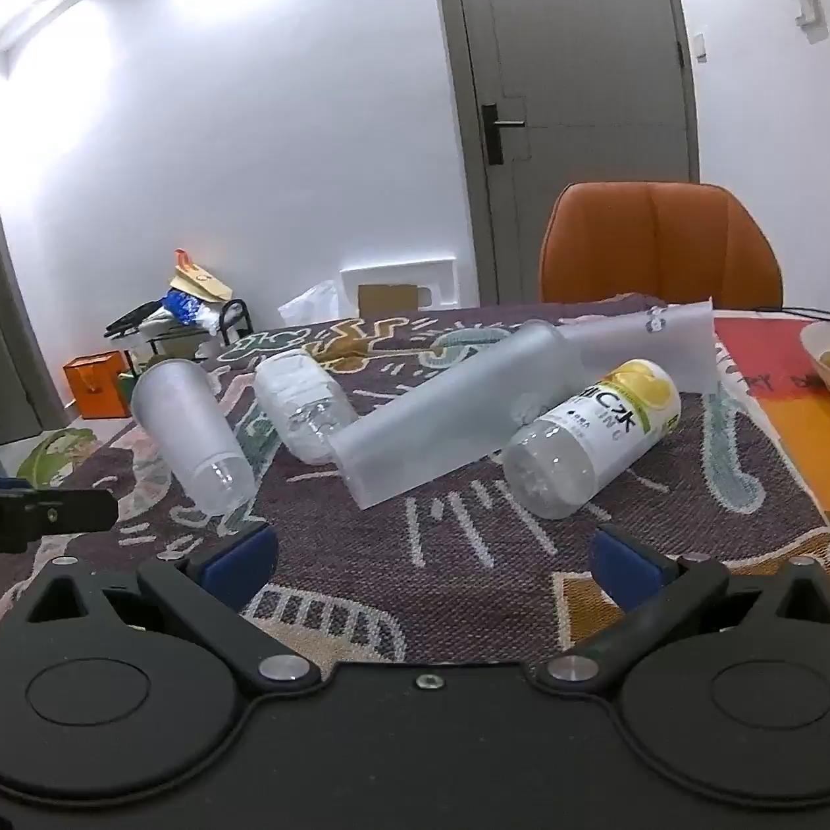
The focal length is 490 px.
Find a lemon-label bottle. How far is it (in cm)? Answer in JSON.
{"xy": [574, 447], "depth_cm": 27.8}
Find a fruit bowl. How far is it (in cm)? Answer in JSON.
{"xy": [819, 337], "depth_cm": 41.7}
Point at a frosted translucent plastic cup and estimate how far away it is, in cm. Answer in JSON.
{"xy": [172, 403], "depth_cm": 37.7}
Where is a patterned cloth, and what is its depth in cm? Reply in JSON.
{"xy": [447, 570], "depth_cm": 27.9}
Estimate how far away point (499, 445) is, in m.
0.350
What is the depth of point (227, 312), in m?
1.861
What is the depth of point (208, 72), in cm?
149.1
